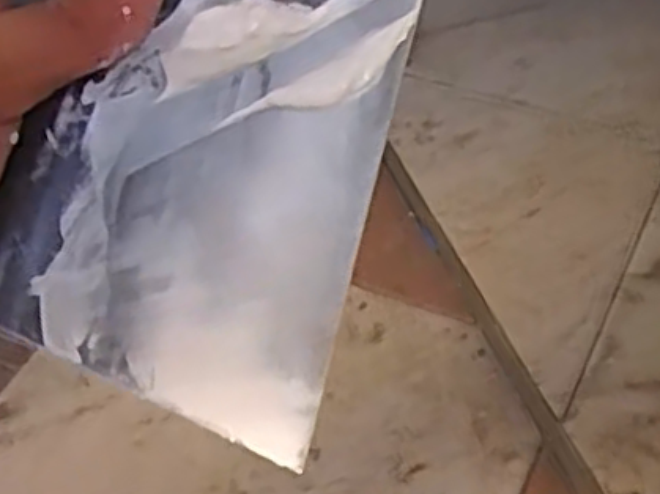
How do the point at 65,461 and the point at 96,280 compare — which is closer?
the point at 96,280

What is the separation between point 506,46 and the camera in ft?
2.985

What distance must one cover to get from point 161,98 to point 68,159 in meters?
0.028

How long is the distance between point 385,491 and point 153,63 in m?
0.481

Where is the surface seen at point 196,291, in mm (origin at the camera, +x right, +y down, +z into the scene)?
(-33, 11, 241)

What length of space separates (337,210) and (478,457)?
47.6 centimetres

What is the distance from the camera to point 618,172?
0.801 m

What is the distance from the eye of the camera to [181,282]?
0.242m

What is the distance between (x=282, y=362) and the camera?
0.775ft

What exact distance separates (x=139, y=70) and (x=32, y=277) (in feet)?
0.190

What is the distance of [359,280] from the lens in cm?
79.1

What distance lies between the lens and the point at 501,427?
27.23 inches

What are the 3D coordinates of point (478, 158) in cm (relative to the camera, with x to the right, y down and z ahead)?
(12.8, -7.6, 83.2)

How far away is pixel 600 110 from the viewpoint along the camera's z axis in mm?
855

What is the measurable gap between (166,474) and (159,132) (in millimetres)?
497

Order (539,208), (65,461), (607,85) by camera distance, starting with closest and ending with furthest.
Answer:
(65,461) < (539,208) < (607,85)

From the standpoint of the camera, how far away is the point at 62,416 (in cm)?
73.5

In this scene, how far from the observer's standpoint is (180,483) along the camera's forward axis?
2.260 ft

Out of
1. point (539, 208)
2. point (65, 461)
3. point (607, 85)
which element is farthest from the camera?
point (607, 85)

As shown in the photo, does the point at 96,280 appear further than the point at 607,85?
No

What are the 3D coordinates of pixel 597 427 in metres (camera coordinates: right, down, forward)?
(0.182, 0.122, 0.640)

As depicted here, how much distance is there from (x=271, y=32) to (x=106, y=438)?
0.541m
